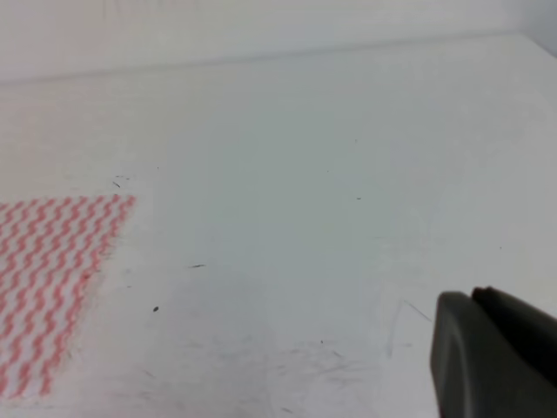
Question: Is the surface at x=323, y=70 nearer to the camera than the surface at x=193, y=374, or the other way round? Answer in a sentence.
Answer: The nearer one is the surface at x=193, y=374.

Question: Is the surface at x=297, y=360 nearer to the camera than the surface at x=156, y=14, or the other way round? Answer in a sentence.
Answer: The nearer one is the surface at x=297, y=360.

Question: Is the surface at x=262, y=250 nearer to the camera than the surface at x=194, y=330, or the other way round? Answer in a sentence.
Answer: The nearer one is the surface at x=194, y=330.

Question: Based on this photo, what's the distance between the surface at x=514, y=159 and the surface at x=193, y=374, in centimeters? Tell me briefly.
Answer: 31.1 centimeters or so.

